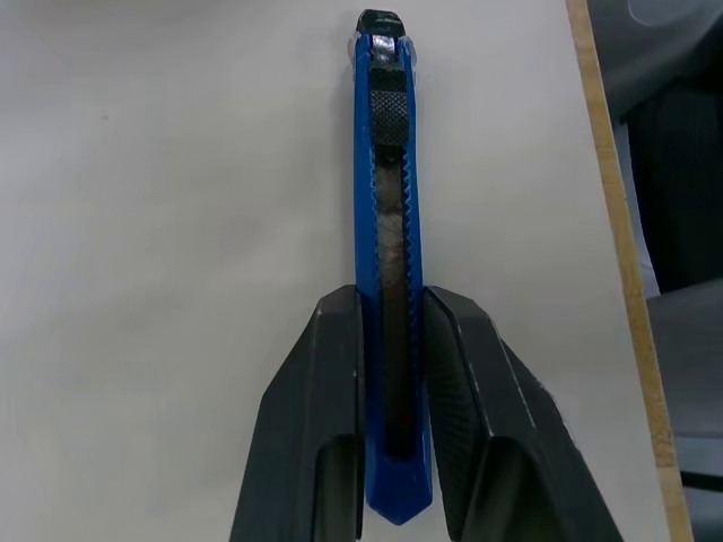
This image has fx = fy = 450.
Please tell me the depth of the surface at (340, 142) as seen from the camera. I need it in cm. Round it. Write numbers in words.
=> Eleven centimetres
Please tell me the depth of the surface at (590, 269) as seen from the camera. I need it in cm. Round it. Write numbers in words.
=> Eleven centimetres
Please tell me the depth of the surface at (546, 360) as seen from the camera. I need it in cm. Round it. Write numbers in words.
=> Ten centimetres
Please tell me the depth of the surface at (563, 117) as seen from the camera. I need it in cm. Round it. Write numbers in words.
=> Twelve centimetres
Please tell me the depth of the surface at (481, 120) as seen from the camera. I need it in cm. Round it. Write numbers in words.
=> Twelve centimetres
